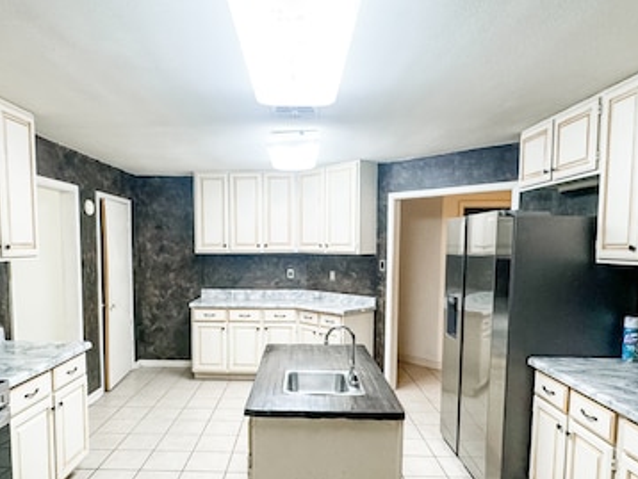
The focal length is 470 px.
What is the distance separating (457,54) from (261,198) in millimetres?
3365

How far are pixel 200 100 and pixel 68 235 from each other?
2.10m

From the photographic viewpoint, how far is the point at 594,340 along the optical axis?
2.73 m

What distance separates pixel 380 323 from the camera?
16.3 ft

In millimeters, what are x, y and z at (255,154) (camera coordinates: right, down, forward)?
(-610, -762, 4350)

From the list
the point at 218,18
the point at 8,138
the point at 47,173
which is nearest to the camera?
the point at 218,18

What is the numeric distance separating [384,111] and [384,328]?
101 inches

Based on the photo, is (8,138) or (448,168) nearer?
(8,138)

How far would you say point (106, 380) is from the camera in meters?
4.46

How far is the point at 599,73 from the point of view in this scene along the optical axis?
8.00ft

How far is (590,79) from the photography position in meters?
2.51

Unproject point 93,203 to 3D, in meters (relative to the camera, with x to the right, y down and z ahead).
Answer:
(-2.20, -0.33, 4.39)

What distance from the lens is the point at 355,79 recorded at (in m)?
2.48

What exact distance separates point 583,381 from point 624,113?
1.34 metres

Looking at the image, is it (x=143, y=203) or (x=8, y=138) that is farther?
(x=143, y=203)

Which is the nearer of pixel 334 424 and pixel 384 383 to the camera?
pixel 334 424

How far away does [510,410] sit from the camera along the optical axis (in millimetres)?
2700

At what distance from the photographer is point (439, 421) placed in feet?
12.9

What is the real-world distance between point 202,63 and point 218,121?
103 centimetres

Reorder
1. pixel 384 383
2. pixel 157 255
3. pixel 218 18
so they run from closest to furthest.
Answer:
pixel 218 18, pixel 384 383, pixel 157 255

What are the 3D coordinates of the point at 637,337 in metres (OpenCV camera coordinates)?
(1.72, 0.56, 2.66)

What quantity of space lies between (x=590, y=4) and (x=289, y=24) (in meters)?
1.11

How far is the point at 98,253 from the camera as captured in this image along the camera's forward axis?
4503mm
